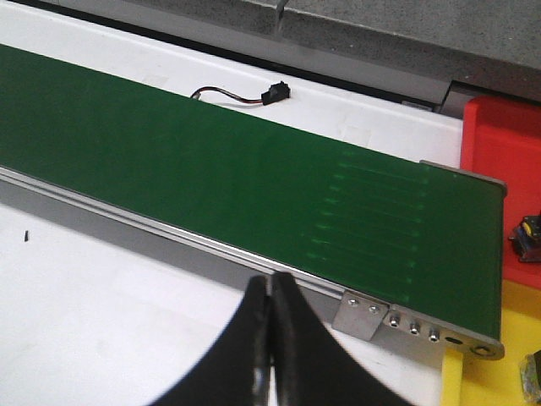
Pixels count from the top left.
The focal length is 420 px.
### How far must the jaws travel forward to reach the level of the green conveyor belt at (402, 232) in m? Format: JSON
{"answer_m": 0.210}

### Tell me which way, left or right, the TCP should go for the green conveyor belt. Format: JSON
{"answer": "right"}

